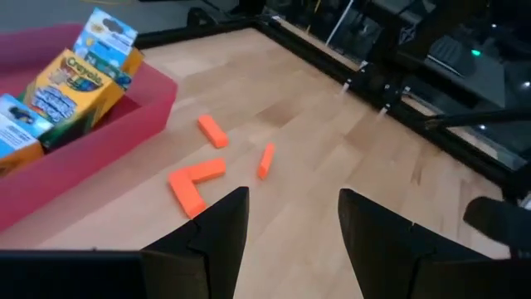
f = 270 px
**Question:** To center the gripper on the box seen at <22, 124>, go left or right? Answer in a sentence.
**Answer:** Horizontally, the box seen at <22, 124> is offset from the gripper to the left.

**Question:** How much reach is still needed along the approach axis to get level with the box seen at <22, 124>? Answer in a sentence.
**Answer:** Measured along the approach axis, the fingertips are short of the box seen at <22, 124> by 171 mm.

